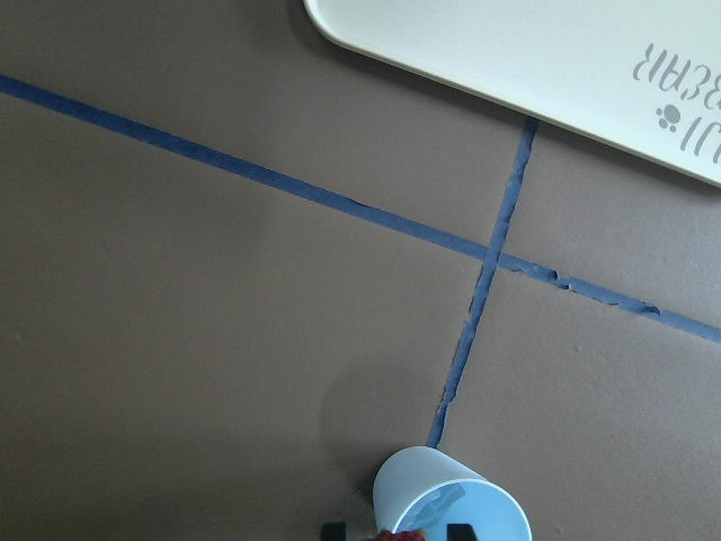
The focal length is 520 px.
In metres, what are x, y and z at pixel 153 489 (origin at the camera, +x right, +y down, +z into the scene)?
(-0.125, 0.130, 0.315)

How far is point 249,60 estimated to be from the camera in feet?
1.059

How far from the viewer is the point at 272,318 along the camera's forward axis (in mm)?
327

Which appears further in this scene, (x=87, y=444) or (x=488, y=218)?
(x=488, y=218)

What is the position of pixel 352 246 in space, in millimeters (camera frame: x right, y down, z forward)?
(-6, -17, 335)

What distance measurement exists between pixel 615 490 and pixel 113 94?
1.380 ft

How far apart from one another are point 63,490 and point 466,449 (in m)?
0.249

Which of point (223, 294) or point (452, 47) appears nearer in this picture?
point (223, 294)

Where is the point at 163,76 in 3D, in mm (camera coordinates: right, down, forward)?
(-118, -118, 314)

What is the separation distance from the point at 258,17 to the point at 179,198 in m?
0.122

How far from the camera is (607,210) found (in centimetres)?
36.6

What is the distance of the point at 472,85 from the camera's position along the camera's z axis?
33.8 cm

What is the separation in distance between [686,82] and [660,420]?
244 mm

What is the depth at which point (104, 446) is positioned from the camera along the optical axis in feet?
1.018

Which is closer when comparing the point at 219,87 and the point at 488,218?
the point at 219,87

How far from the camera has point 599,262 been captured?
365 millimetres

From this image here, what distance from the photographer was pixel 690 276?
378 mm

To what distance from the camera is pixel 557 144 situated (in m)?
0.359

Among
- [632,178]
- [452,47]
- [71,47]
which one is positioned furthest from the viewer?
[632,178]

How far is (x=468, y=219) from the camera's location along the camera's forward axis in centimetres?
34.8

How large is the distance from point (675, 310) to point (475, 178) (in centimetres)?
17.6

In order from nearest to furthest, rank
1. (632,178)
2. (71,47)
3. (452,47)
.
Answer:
(71,47) < (452,47) < (632,178)

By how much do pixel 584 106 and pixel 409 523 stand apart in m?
0.302
